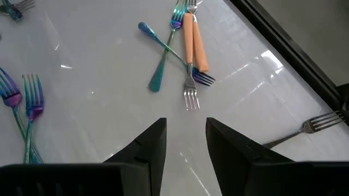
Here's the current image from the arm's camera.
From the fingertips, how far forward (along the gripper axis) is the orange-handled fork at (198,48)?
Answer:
0.250 m
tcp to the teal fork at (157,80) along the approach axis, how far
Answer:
0.208 m
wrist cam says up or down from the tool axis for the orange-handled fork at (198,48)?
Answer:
up
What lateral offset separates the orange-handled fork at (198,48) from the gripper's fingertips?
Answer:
right: 0.035 m
